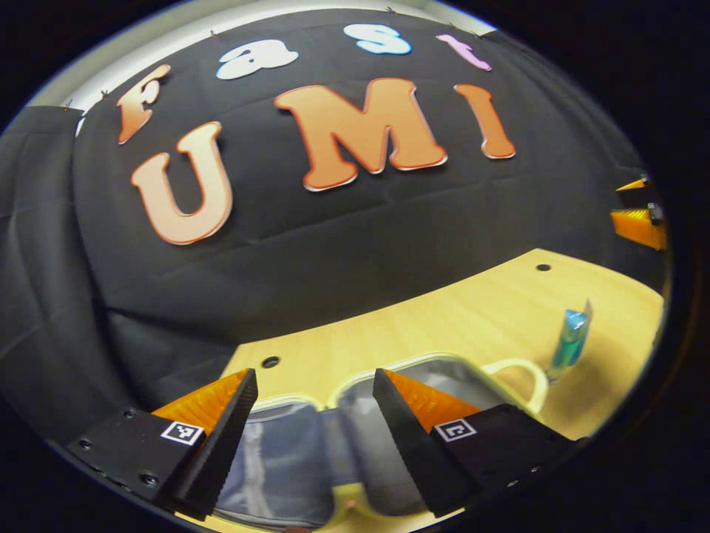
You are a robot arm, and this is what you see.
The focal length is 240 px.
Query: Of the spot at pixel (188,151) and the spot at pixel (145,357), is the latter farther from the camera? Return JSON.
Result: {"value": true}
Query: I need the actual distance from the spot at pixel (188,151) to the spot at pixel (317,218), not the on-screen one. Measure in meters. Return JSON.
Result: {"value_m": 0.400}
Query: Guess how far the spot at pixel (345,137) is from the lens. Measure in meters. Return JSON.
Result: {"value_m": 0.491}
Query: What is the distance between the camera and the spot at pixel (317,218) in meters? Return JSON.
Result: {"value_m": 0.554}
